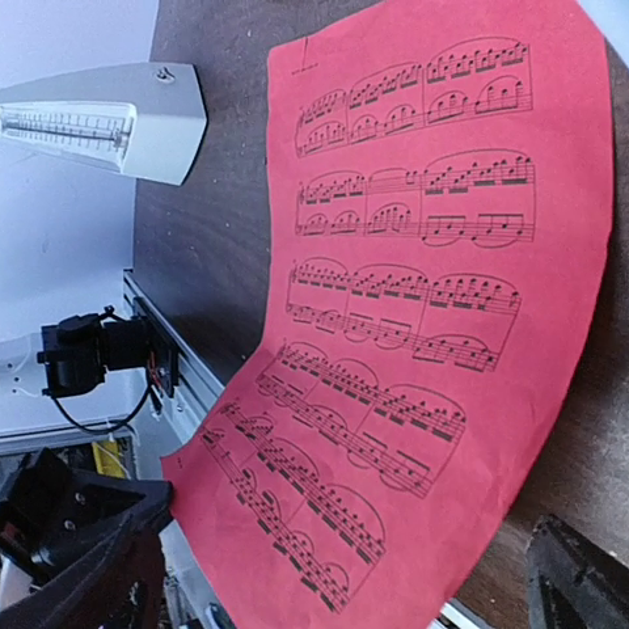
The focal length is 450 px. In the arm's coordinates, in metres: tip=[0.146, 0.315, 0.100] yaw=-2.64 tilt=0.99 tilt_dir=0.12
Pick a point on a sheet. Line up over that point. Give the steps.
Sheet: pixel (350, 477)
Where the gripper would land: (510, 467)
Error right in the image ≈ -0.056 m
Error up in the image ≈ -0.016 m
Image right, in the arm's axes = (cos(yaw), sin(yaw)) = (cos(-2.64), sin(-2.64)) = (-0.877, -0.481)
Image up, in the arm's axes = (-sin(yaw), cos(yaw)) = (0.481, -0.877)
Move = error right × image right + error up × image up = -0.056 × (-0.877, -0.481) + (-0.016) × (0.481, -0.877) = (0.041, 0.041) m
New position = tip + move = (0.146, 0.315) + (0.041, 0.041) = (0.187, 0.356) m
Length of the move = √(0.041² + 0.041²) = 0.058 m
Lined up before moving (within 0.02 m)? 0.058 ≥ 0.02, so no
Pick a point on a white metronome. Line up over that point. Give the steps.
White metronome: pixel (133, 118)
Where the gripper would land: (510, 467)
Error right in the image ≈ -0.321 m
Error up in the image ≈ 0.206 m
Image right, in the arm's axes = (cos(yaw), sin(yaw)) = (cos(-2.64), sin(-2.64)) = (-0.877, -0.481)
Image up, in the arm's axes = (-sin(yaw), cos(yaw)) = (0.481, -0.877)
Move = error right × image right + error up × image up = -0.321 × (-0.877, -0.481) + 0.206 × (0.481, -0.877) = (0.381, -0.026) m
New position = tip + move = (0.146, 0.315) + (0.381, -0.026) = (0.527, 0.289) m
Length of the move = √(0.381² + (-0.026)²) = 0.382 m
Lined up before moving (within 0.02 m)? 0.382 ≥ 0.02, so no
